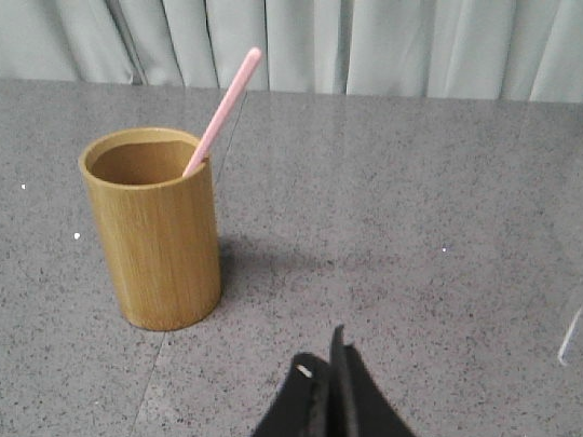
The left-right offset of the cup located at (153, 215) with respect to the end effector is 0.108 m to the left.
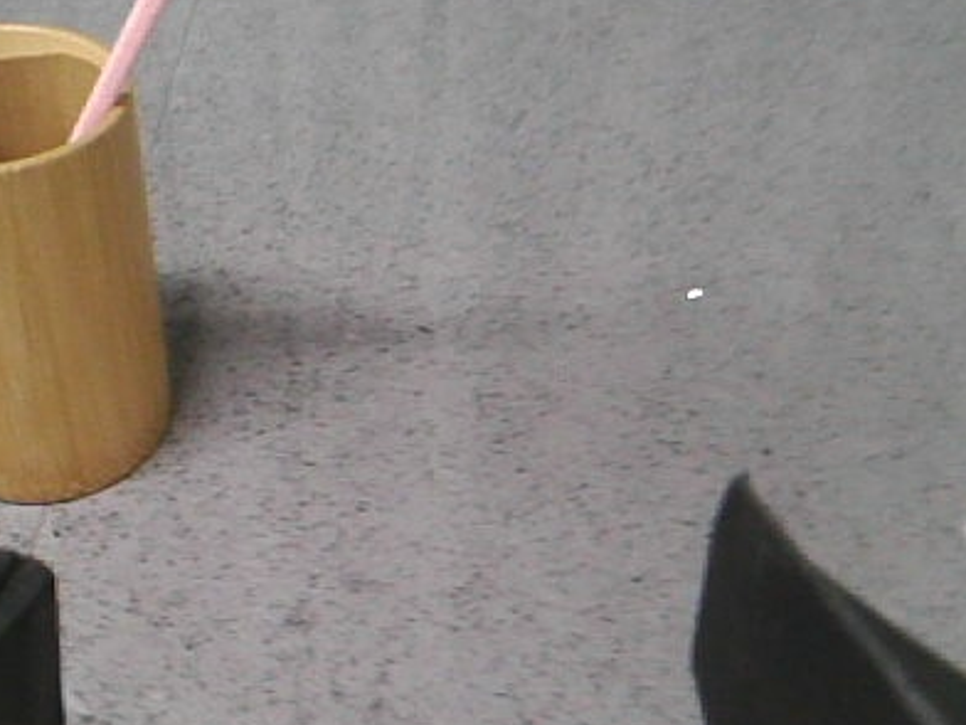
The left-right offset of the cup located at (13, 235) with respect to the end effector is 0.094 m to the left.
